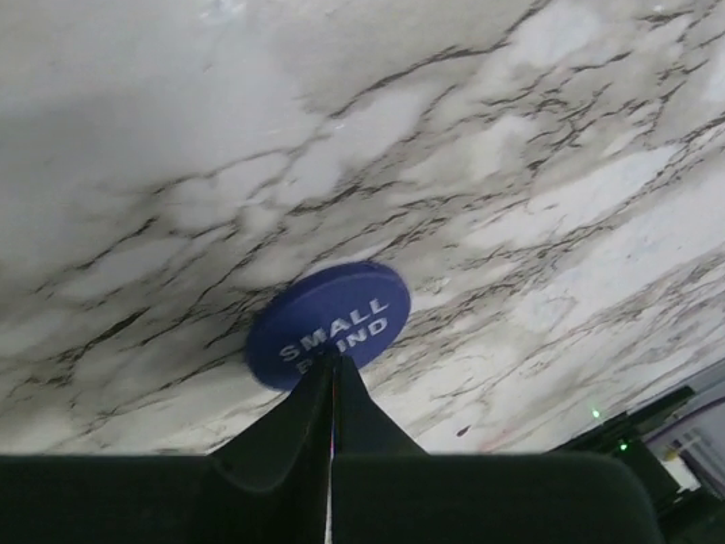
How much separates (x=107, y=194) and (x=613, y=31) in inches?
4.22

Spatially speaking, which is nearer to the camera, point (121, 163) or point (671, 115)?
point (121, 163)

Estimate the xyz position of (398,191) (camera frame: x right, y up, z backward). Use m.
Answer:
(0.008, 0.018, -0.120)

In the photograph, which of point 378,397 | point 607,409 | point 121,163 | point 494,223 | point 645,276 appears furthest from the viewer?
point 607,409

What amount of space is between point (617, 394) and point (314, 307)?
0.32m

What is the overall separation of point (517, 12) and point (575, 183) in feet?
0.21

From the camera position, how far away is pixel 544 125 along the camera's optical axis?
0.13 meters

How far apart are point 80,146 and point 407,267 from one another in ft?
0.28

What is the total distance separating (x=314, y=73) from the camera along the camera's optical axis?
0.294 ft

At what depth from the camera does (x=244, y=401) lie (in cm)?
15.2

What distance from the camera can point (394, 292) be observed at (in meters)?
0.14

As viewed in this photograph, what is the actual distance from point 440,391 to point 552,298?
0.06m

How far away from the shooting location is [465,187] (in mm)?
130

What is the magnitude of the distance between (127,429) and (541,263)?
0.14m

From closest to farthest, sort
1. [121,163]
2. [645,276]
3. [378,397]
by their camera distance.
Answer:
[121,163], [378,397], [645,276]

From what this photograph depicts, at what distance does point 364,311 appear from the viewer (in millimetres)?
141

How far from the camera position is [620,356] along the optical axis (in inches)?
12.04

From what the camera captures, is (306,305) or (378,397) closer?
(306,305)

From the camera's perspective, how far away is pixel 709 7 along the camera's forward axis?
12.4 centimetres

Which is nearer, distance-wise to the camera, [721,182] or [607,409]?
[721,182]

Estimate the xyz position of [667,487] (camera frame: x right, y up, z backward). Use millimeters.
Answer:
(258, -182, -438)

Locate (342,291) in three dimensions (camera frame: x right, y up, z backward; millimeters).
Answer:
(-5, -5, -131)

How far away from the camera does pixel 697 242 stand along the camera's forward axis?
23.1cm
